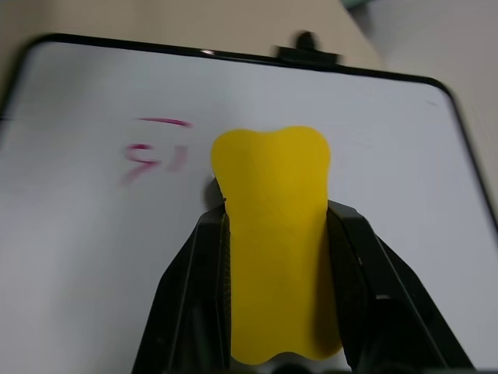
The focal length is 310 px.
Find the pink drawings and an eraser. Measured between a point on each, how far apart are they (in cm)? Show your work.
Pink drawings: at (155, 153), depth ≈ 10.9 cm
Eraser: at (273, 234), depth ≈ 8.9 cm
Offset across the image ≈ 4.8 cm
Depth offset = 10.9 - 8.9 = 2.0 cm
Distance = √(offset across the image² + depth offset²) = √(4.8² + 2.0²) = 5.2 cm
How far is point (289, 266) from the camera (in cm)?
8.6
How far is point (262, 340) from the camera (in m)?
0.082
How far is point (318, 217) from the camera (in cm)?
9.2
